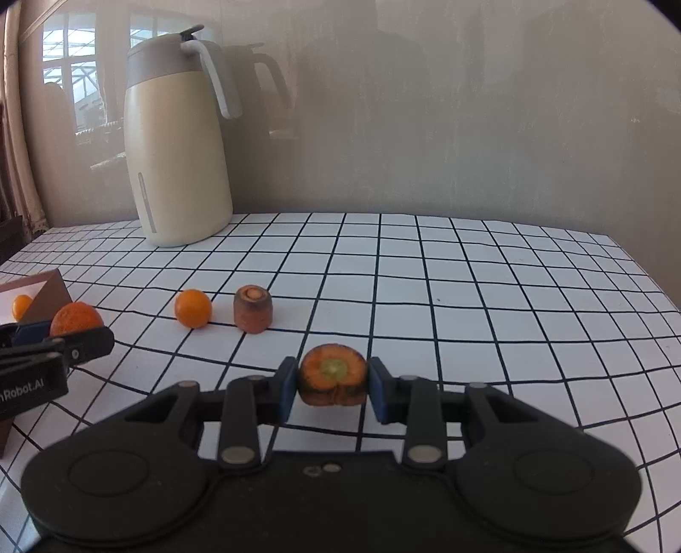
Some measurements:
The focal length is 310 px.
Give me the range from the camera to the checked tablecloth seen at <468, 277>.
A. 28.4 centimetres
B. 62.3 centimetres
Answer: A
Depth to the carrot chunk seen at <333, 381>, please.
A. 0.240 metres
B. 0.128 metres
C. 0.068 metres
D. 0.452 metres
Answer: B
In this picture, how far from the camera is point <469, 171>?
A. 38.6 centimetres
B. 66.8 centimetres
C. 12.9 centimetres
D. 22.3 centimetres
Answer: A
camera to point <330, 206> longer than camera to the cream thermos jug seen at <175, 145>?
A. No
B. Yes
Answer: B
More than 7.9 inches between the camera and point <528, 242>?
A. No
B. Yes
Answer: B
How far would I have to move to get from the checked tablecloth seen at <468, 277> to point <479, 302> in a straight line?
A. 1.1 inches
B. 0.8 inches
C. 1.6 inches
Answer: C
